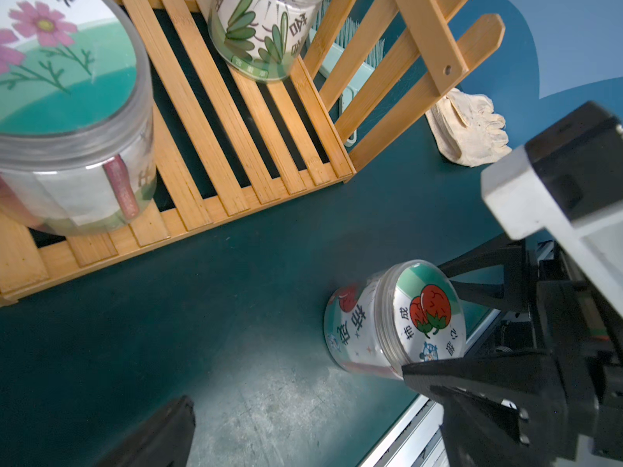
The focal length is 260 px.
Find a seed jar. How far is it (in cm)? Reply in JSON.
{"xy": [389, 319], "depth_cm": 16.9}
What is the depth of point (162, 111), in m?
0.208
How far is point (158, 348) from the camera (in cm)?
17.7
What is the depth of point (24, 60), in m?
0.089
